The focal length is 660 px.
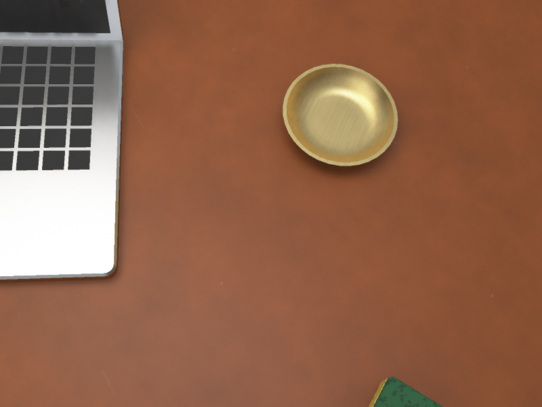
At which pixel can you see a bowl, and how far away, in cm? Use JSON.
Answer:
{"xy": [340, 114], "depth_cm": 54.9}

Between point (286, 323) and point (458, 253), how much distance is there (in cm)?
14.8

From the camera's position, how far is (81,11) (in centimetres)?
51.7

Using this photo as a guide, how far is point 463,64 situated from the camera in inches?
23.08

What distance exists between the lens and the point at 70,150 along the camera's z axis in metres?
0.503

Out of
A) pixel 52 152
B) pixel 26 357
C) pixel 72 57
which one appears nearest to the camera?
pixel 26 357

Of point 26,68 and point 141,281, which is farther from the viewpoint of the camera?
point 26,68

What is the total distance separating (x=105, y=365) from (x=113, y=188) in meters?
0.130

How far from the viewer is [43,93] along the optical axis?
520 mm

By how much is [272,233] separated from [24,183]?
19.0 centimetres

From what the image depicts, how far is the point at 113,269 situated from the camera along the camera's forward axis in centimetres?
47.4

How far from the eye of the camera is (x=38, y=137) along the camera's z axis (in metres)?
0.505

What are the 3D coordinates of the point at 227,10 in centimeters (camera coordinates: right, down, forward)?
(-3.8, -17.1, 58.4)

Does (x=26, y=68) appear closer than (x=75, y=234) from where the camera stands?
No

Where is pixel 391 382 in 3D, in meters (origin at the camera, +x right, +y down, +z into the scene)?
(0.082, 0.123, 0.449)

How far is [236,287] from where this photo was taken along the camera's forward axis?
1.604ft

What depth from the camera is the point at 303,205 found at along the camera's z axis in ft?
1.704

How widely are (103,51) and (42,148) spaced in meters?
0.099
